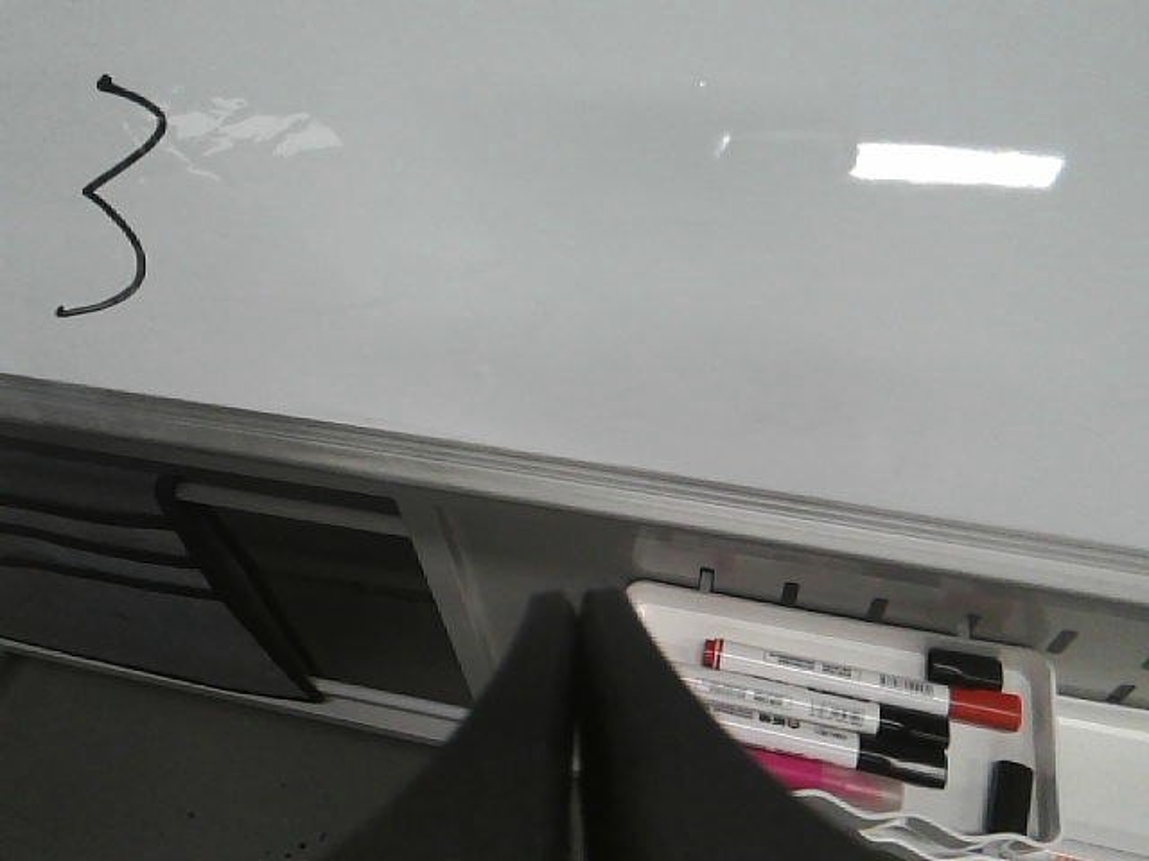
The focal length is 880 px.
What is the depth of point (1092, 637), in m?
0.389
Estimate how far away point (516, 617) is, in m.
0.506
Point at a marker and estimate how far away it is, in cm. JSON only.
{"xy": [995, 709], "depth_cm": 40.2}
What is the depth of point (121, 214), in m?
0.333
